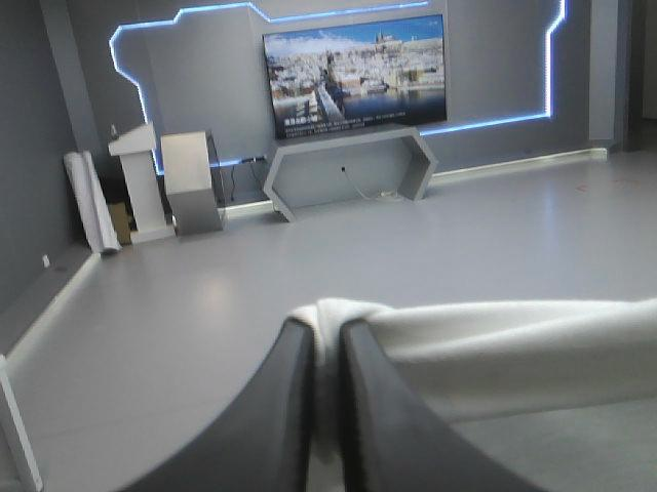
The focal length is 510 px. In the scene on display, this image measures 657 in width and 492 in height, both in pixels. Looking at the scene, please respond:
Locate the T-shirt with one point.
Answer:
(514, 350)

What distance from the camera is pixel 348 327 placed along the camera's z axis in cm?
11.1

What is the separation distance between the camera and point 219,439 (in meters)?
0.071

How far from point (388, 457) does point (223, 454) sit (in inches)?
0.84

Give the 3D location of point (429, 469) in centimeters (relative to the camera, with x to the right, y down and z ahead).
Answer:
(1.3, 3.0, 6.2)

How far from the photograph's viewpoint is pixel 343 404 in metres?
0.100

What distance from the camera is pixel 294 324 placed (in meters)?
0.111

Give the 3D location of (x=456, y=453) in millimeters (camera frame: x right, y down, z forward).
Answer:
(17, 31, 67)

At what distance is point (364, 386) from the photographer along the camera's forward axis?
8.6 centimetres

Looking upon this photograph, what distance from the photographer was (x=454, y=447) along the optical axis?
0.226 feet

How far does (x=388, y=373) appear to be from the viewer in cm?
9.1

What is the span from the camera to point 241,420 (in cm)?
7.6
